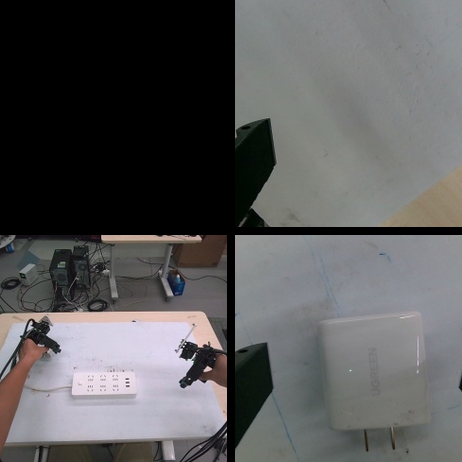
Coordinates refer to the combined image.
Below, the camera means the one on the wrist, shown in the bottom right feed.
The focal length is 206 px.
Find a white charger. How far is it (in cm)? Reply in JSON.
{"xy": [372, 370], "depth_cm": 9.8}
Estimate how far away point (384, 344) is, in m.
0.10
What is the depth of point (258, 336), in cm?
11.9
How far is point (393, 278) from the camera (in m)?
0.11
